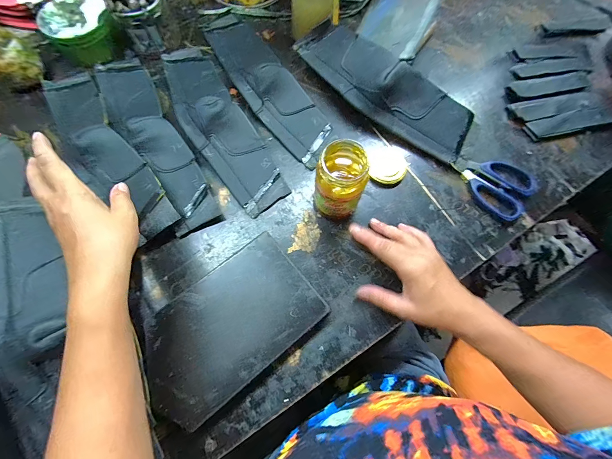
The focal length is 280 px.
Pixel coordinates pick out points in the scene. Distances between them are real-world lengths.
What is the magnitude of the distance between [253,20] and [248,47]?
7.1 centimetres

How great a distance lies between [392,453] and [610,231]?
0.73 m

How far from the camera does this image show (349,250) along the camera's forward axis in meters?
0.38

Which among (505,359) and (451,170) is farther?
(451,170)

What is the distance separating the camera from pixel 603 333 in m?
0.51

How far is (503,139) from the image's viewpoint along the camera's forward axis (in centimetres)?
44.0

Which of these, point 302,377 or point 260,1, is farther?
point 260,1

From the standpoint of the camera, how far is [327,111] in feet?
1.46

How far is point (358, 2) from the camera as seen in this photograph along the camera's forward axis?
52.1 cm

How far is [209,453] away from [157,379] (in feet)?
0.33

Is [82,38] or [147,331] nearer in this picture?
[147,331]

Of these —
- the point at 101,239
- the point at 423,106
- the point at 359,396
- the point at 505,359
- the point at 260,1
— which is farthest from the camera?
the point at 260,1

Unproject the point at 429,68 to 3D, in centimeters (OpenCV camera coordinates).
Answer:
(21.2, -27.5, 48.0)

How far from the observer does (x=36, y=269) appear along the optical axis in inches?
11.83

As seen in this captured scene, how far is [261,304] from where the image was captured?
336 millimetres

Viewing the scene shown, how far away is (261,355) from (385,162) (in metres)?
0.31

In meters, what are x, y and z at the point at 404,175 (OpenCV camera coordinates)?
(0.146, -0.079, 0.413)

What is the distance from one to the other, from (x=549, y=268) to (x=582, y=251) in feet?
0.52

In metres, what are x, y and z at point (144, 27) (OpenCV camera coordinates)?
(-0.255, -0.318, 0.441)

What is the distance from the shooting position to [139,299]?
0.36 meters

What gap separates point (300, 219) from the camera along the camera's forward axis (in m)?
0.39

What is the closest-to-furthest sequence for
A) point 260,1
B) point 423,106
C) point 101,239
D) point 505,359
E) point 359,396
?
point 101,239 < point 505,359 < point 359,396 < point 423,106 < point 260,1

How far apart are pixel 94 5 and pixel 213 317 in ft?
1.70
